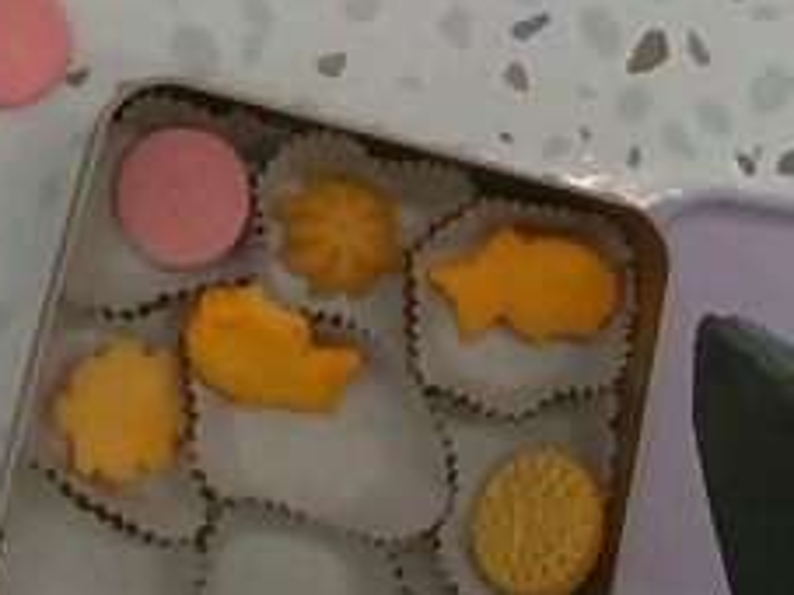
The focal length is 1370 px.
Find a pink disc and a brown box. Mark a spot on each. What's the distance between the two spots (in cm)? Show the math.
Pink disc: pixel (180, 190), depth ≈ 42.9 cm
Brown box: pixel (498, 183), depth ≈ 43.7 cm
Gap in the image plane ≈ 10.1 cm
Depth gap = 43.7 - 42.9 = 0.8 cm
Total distance = sqrt(gap in the image plane^2 + depth gap^2) = sqrt(10.1^2 + 0.8^2) = 10.1 cm
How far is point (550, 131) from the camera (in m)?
0.484
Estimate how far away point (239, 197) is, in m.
0.428
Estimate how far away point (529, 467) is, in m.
0.440
